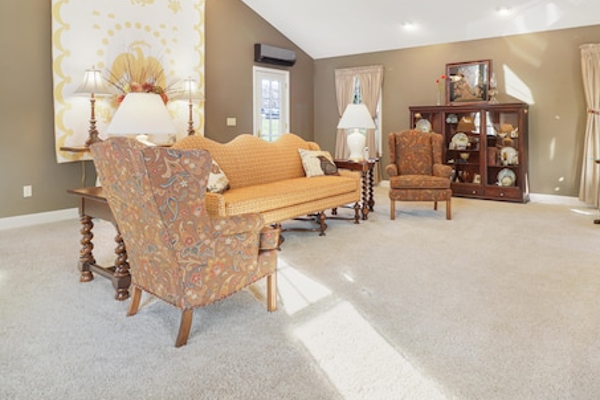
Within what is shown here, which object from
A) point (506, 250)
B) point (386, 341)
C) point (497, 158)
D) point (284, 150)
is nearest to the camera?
point (386, 341)

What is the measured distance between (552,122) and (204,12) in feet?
17.5

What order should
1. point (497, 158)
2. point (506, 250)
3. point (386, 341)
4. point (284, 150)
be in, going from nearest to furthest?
point (386, 341), point (506, 250), point (284, 150), point (497, 158)

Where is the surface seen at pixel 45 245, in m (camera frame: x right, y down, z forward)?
(-2.27, 0.40, 4.11)

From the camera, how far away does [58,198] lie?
17.3 ft

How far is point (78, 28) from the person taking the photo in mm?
5042

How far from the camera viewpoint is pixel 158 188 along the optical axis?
1915 mm

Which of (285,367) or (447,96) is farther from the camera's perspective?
(447,96)

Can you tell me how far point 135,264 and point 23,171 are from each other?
3.43 metres

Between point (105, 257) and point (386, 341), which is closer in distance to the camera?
point (386, 341)

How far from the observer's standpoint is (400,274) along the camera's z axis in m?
2.99

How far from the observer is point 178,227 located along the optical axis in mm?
2006

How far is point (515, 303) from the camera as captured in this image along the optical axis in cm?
241

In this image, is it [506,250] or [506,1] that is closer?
[506,250]

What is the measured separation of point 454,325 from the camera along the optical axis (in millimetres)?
2202

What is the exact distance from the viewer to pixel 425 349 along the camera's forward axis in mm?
1987

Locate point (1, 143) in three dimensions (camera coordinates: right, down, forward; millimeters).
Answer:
(-3136, -617, 4815)

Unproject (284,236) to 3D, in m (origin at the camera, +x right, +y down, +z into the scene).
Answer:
(-0.14, 0.35, 4.20)

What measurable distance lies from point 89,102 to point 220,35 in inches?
90.3

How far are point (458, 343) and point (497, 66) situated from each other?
524cm

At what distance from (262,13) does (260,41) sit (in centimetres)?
46

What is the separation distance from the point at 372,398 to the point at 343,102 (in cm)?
665

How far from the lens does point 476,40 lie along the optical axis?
6.07 m
